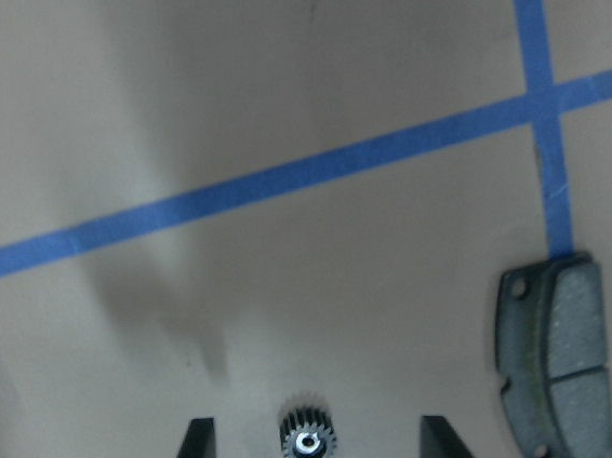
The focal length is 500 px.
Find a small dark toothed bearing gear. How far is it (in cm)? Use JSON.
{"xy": [307, 432], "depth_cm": 21.1}
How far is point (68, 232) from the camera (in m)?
0.193
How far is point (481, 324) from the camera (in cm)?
21.1
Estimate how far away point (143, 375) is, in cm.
20.9
